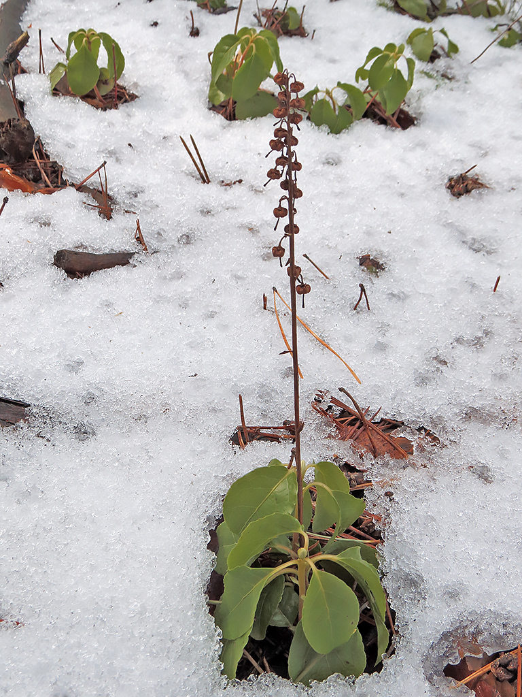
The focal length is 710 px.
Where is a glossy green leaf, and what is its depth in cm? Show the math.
Location: (329, 612)
Opposite edges: (328, 652), (329, 574)
Span in the image = sqrt((329 - 328)^2 + (652 - 574)^2) = 78 px
True span ≈ 3.4 cm
Depth = focal length * true span / span in the image = 710 * 3.4 / 78 = 30.9 cm
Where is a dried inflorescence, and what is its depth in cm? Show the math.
Location: (288, 171)
Opposite edges: (286, 70), (302, 302)
Span in the image = sqrt((302 - 286)^2 + (302 - 70)^2) = 233 px
True span ≈ 9.4 cm
Depth = focal length * true span / span in the image = 710 * 9.4 / 233 = 28.6 cm
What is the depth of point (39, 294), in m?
0.513
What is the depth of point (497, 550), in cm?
39.3
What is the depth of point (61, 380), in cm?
46.3
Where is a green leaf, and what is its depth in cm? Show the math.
Location: (370, 591)
Opposite edges: (353, 548), (386, 647)
Span in the image = sqrt((386 - 353)^2 + (647 - 548)^2) = 104 px
True span ≈ 4.6 cm
Depth = focal length * true span / span in the image = 710 * 4.6 / 104 = 31.4 cm
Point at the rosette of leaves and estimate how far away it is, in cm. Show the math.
Location: (296, 573)
Opposite edges: (268, 464), (325, 677)
Span in the image = sqrt((325 - 268)^2 + (677 - 464)^2) = 220 px
True span ≈ 10.1 cm
Depth = focal length * true span / span in the image = 710 * 10.1 / 220 = 32.6 cm
